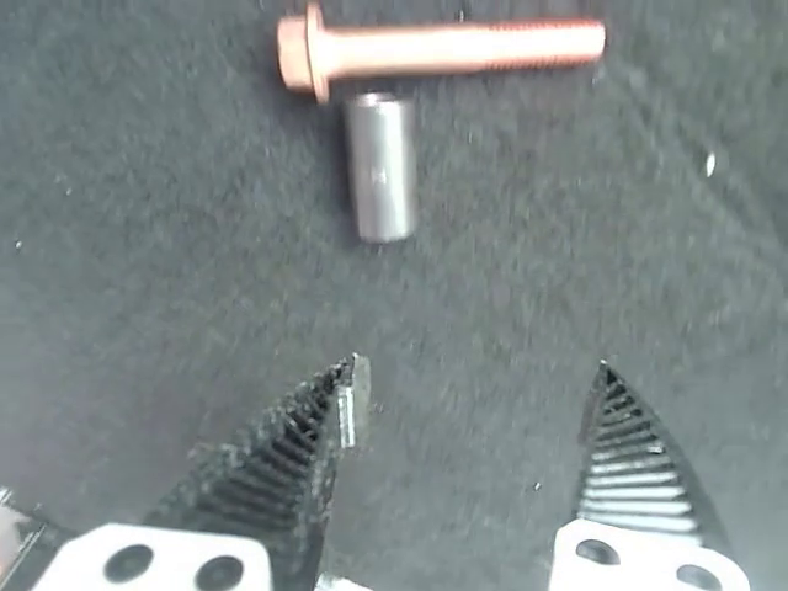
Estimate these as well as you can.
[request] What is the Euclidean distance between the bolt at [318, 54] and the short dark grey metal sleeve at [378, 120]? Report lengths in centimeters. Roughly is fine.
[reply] Around 2 centimeters.
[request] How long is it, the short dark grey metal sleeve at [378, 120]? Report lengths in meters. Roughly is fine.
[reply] Around 0.04 meters.
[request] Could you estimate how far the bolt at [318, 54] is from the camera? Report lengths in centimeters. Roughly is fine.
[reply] Around 14 centimeters.
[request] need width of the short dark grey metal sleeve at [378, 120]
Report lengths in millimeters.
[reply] Around 18 millimeters.
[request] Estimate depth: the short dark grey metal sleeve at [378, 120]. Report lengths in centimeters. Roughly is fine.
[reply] Around 14 centimeters.
